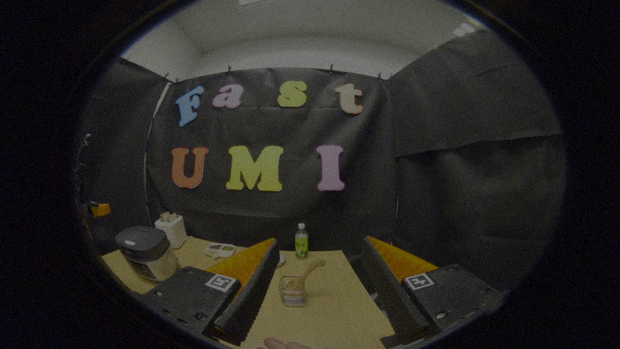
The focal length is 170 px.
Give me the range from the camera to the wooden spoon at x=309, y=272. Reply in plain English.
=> The depth is 0.394 m.
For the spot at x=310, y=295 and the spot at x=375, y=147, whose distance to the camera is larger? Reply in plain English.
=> My answer is the spot at x=375, y=147.
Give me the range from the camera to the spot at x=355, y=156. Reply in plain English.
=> I'd say 0.963 m.
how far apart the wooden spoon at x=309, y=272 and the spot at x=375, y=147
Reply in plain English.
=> 0.874 m or so.
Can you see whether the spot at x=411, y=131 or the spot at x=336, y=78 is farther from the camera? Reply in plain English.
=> The spot at x=336, y=78 is more distant.
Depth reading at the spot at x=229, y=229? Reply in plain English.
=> Approximately 0.890 m.
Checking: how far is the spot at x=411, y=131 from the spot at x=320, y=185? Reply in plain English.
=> approx 0.651 m
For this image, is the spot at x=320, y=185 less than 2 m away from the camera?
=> Yes
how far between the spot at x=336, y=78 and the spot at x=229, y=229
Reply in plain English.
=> I'd say 1.384 m.
